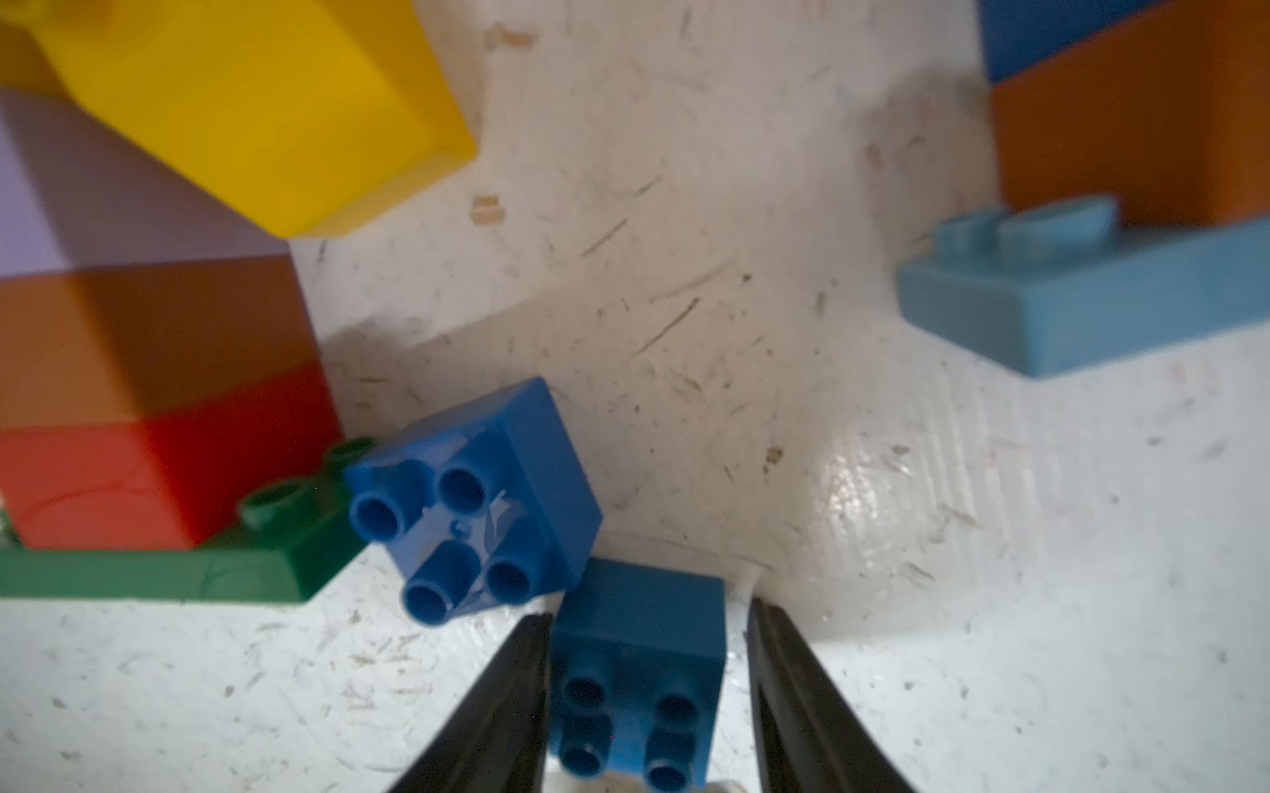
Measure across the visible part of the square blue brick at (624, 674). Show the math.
Actual size ≈ 3.2 cm
Edges: (549, 662), (720, 690)
Size in pixels = √((720 − 549)² + (690 − 662)²) = 173 px
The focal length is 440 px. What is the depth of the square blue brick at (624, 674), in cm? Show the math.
Depth = focal length × actual size ÷ size in pixels = 440 × 3.2 ÷ 173 = 8.1 cm
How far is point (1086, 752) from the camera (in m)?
0.102
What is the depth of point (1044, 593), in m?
0.092
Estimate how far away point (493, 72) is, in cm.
7.5
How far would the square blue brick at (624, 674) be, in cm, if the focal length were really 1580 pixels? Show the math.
Depth = focal length × actual size ÷ size in pixels = 1580 × 3.2 ÷ 173 = 29.2 cm
